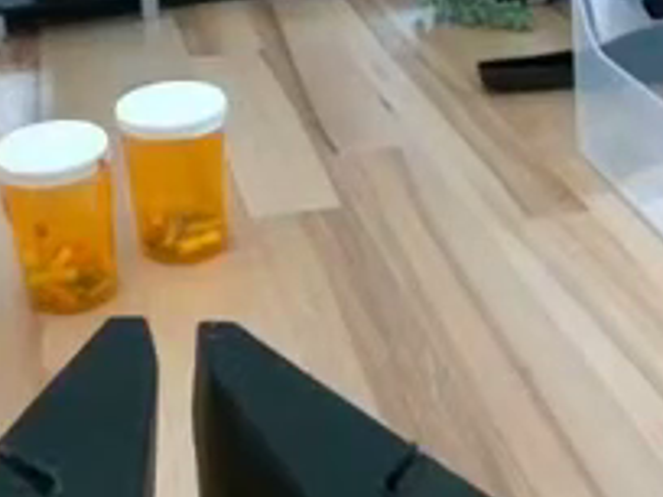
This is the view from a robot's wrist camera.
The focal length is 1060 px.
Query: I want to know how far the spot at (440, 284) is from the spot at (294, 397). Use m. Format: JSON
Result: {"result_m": 0.340}
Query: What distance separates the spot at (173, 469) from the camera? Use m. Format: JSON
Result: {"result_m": 0.335}
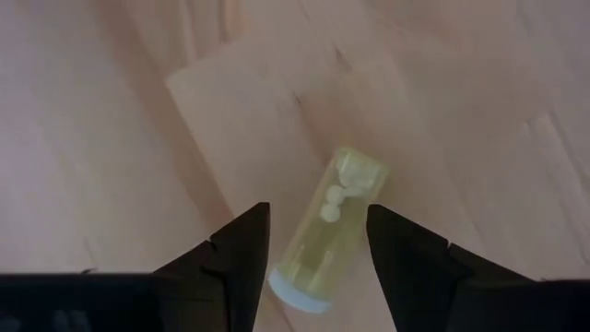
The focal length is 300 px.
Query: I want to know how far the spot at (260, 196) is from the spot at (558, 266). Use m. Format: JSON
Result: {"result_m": 0.140}
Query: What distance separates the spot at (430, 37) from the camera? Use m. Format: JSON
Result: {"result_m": 0.130}
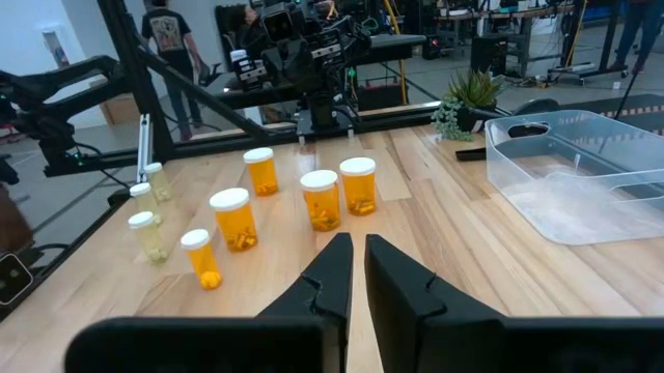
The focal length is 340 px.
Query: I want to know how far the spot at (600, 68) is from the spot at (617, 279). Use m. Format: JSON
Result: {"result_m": 4.588}
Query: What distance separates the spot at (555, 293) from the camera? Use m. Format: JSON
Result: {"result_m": 0.288}
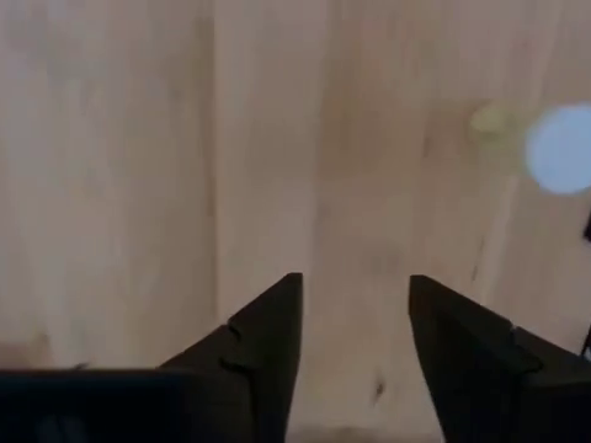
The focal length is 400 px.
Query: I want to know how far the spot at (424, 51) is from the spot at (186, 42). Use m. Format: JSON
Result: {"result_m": 0.103}
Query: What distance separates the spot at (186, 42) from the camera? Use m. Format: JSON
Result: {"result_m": 0.174}
